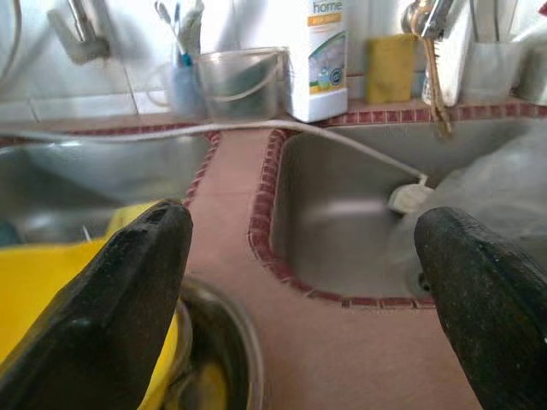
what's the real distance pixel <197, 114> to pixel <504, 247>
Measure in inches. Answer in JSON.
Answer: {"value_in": 19.5}
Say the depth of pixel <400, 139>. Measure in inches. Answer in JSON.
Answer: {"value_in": 19.2}
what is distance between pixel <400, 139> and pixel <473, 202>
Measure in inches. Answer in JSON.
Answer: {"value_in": 5.1}
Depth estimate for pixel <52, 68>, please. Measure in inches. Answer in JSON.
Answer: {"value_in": 22.0}
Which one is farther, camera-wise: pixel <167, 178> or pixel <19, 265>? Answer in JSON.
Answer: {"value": "pixel <167, 178>"}
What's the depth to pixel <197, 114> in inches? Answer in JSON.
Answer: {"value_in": 20.4}
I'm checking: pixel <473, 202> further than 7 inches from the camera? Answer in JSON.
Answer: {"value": true}
